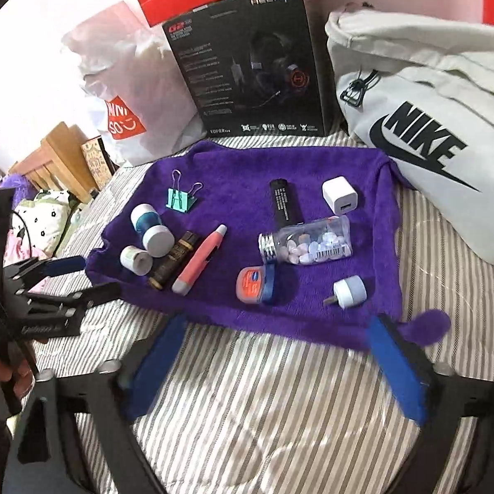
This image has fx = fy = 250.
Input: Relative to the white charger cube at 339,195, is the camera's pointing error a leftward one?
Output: Yes
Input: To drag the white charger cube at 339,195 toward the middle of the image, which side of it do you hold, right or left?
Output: Left
